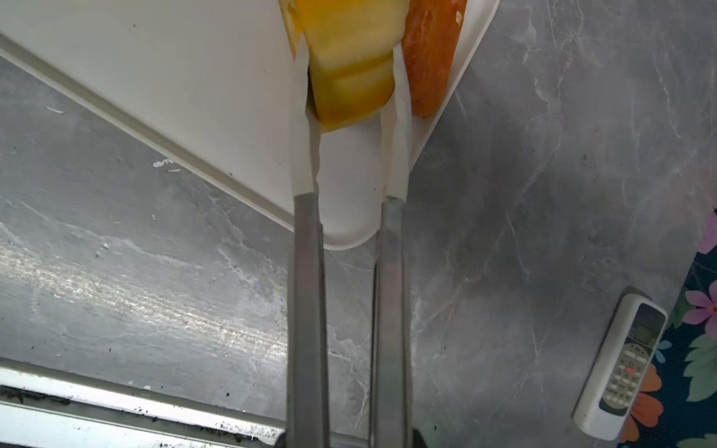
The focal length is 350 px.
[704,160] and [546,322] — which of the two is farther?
[704,160]

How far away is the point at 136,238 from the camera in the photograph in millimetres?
198

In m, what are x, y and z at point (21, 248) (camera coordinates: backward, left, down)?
(-0.179, 0.177, 0.012)

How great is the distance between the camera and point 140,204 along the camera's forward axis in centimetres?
19.7

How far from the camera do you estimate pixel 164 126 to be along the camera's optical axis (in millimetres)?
195

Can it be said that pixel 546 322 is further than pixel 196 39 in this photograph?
Yes

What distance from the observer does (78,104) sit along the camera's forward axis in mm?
183

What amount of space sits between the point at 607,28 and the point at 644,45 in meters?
0.048

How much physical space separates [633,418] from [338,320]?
16.63 inches

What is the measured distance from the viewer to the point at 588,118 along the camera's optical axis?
31.1cm

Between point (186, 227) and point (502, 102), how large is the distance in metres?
0.238

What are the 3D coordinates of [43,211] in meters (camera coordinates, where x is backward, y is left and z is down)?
(-0.181, 0.166, -0.006)

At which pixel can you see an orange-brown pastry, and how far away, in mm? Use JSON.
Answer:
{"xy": [436, 14], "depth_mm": 205}

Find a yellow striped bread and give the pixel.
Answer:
(349, 26)

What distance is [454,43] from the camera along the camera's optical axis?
222 mm

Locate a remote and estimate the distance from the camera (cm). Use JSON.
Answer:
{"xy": [620, 363], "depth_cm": 33.3}

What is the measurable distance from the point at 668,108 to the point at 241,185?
387mm

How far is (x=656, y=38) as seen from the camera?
329 mm

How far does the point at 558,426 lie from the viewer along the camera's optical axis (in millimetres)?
337
